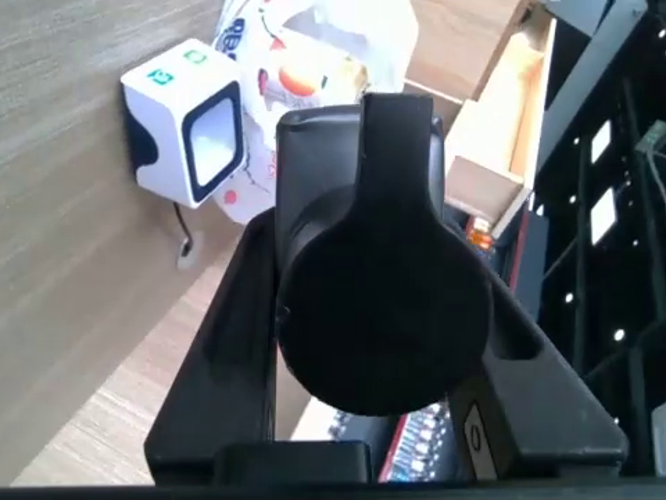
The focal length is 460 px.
Camera-wise, the surface at (x=114, y=342) or the surface at (x=163, y=122), which is closer? -> the surface at (x=163, y=122)
How far does the camera sit from the surface at (x=70, y=479)? Roughly is fine. Spell it out. -> forty-five centimetres
Tell me how far into the scene the surface at (x=200, y=218) sits, measured from the camera. Roughly is fine. Spell it out. -> fifty-eight centimetres
If I drew a straight line from the surface at (x=114, y=342) to the surface at (x=122, y=256), how long would it be? Roughly is fine. Spell it out. -> twelve centimetres
i need the depth for the surface at (x=441, y=50)
Roughly is fine. Spell it out. -> eighty-eight centimetres
What's the range from the camera to the surface at (x=122, y=256)? Roughly is fine. Spell it out. -> forty-five centimetres
Is the surface at (x=337, y=85) nearer than 70 centimetres to the camera or not? -> yes
